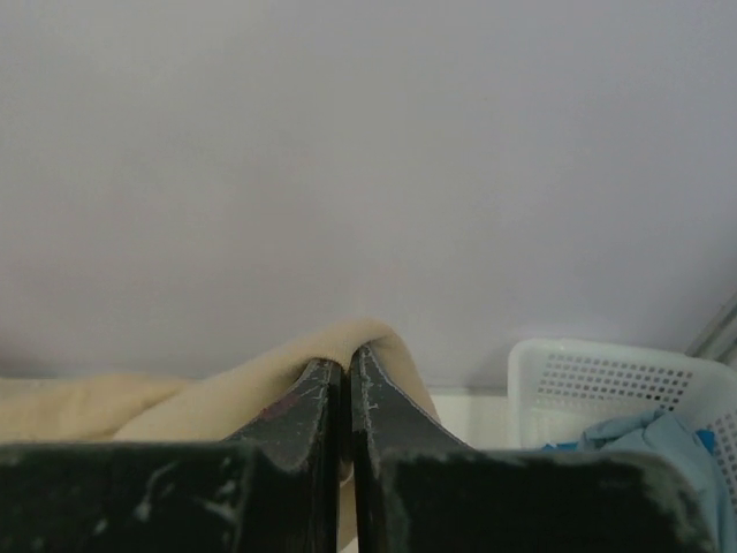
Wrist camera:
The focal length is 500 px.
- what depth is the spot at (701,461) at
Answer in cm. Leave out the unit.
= 49.0
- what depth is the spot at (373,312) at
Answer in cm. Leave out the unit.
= 56.7
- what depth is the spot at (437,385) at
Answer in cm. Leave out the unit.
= 67.0
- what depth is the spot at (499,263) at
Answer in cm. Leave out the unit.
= 50.5
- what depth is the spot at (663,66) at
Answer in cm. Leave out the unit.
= 36.0
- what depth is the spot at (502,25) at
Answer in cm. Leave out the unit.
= 34.3
